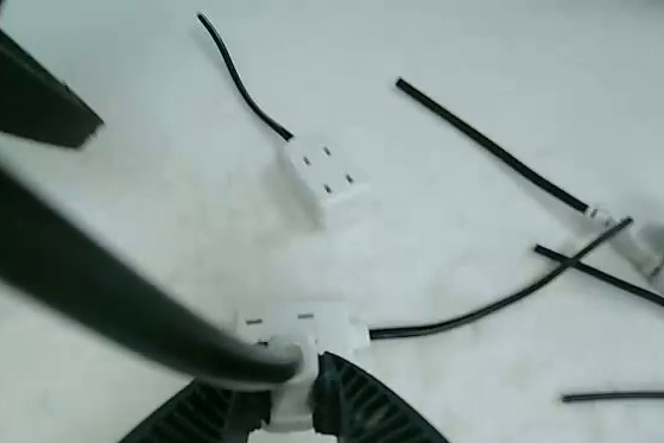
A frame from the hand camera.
Would you mind estimating how wide the white plug located at (x=333, y=184) is, in inches? Digits only.
1.1
What's the camera's distance to the white plug located at (x=333, y=184), in inches? Digits only.
10.4
